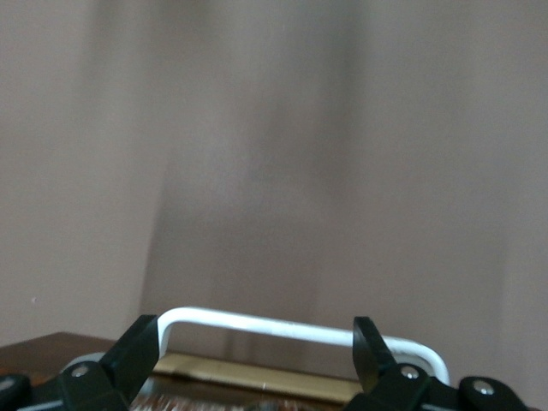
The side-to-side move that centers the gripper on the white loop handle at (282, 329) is 1.5 centimeters right.
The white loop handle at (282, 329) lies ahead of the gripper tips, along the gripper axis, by 7.5 centimeters.
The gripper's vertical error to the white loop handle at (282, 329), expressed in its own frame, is 3.2 centimeters down.
